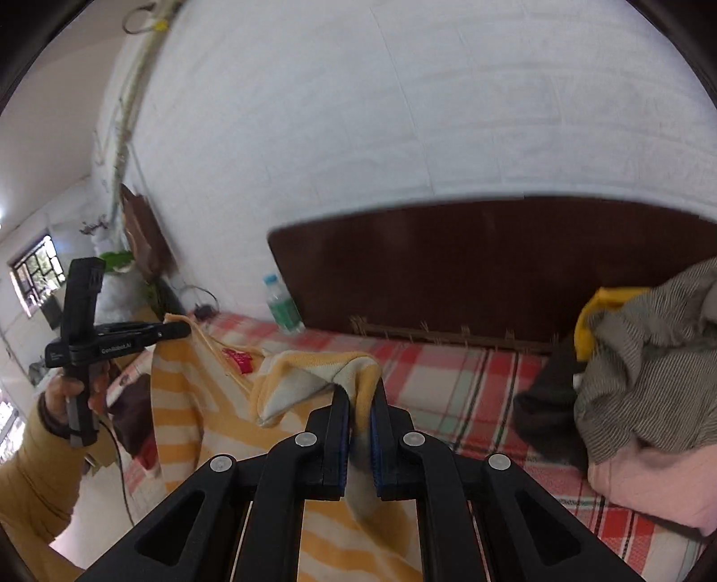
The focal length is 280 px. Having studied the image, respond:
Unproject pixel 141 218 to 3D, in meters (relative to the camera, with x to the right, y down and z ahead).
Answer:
(-0.833, -0.361, 0.776)

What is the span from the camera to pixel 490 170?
0.29 meters

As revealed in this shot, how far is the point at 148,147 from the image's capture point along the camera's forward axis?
61.9 centimetres

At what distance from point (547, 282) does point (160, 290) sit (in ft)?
5.24

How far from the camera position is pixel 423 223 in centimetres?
37.2

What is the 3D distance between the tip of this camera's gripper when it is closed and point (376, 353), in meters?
0.37

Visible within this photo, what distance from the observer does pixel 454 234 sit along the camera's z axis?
13.98 inches

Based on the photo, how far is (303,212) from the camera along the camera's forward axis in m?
0.50

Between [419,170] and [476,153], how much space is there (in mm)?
87

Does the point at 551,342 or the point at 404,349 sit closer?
the point at 551,342

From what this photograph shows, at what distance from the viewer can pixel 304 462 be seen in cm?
7.4

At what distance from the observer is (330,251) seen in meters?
0.50

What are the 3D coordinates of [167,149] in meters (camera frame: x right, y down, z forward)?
(-0.574, -0.492, 0.577)

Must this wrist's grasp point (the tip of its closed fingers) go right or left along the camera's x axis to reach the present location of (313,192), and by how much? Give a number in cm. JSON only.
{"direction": "left", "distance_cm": 8.2}

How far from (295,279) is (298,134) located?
310mm

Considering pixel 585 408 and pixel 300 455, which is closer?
pixel 300 455

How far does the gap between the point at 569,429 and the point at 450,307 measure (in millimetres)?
266

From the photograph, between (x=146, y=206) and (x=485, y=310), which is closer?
(x=485, y=310)

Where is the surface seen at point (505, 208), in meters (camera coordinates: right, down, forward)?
(0.185, -0.130, 0.294)

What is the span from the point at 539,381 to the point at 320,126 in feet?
1.60

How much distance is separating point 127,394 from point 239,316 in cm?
46.8

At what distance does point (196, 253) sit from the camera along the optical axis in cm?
81.1

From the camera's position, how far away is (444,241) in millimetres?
370

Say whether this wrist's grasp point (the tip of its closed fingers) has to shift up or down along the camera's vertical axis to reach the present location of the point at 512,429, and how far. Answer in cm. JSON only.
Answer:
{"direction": "down", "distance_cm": 11.2}

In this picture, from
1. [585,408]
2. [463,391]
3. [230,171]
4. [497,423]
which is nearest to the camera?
[585,408]

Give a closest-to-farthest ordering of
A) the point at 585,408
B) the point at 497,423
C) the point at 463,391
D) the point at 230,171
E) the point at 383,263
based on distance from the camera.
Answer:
the point at 585,408, the point at 497,423, the point at 463,391, the point at 383,263, the point at 230,171

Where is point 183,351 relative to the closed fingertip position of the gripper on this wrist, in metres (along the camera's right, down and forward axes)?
(-0.205, 0.009, 0.146)
